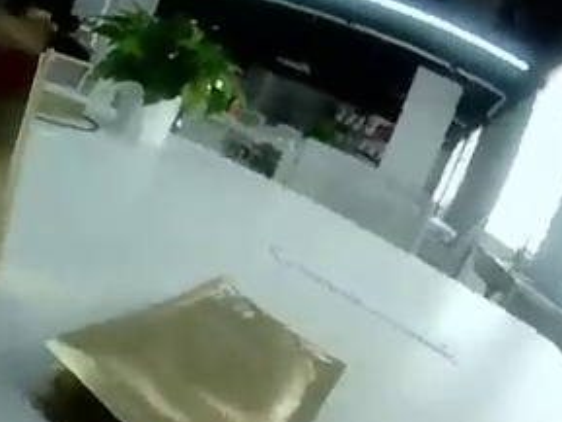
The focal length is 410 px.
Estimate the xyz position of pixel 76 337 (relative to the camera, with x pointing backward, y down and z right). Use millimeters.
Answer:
(-174, 61, -96)

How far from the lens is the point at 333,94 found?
568.2cm

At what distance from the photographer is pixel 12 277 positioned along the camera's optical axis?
23.3cm

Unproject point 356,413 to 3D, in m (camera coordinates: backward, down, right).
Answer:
(-0.274, 0.144, 0.062)

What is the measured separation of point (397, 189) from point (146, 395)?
3.677ft

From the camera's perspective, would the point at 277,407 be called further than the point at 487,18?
No

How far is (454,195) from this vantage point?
499.0 cm

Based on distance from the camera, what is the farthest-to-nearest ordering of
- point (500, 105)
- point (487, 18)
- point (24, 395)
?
1. point (500, 105)
2. point (487, 18)
3. point (24, 395)

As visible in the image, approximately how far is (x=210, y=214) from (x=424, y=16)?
12.334 ft

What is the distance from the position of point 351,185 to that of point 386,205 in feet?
0.394

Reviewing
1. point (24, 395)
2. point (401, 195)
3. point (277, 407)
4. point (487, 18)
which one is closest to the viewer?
point (24, 395)

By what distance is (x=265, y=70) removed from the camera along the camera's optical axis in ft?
18.909

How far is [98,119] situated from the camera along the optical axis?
0.962 metres

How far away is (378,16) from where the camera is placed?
417.0 cm

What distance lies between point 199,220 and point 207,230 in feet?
0.092

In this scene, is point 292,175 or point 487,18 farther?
point 487,18

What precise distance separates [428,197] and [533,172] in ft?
9.322

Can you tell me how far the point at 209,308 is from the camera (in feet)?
0.851

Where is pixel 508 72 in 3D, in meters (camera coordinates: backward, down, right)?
(-4.035, -1.572, 2.679)

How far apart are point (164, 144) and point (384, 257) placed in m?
0.600

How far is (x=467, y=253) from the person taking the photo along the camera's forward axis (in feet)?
7.920

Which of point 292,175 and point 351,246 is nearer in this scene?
point 351,246

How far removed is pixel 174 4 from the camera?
5048 mm
